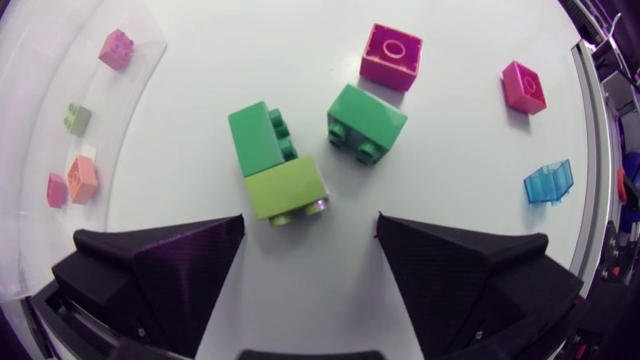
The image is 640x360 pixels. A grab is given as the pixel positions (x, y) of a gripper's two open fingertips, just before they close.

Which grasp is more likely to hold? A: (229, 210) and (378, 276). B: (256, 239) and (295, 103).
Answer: B

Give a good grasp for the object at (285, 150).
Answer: [[220, 136], [356, 208]]

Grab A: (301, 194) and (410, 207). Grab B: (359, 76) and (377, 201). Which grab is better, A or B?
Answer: B

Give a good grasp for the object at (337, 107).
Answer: [[334, 79], [383, 199]]

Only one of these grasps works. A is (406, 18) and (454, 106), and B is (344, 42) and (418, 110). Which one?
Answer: B

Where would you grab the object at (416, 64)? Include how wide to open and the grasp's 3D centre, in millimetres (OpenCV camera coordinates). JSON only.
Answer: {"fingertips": [[347, 50], [428, 79]], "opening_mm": 55, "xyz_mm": [49, -62, 126]}

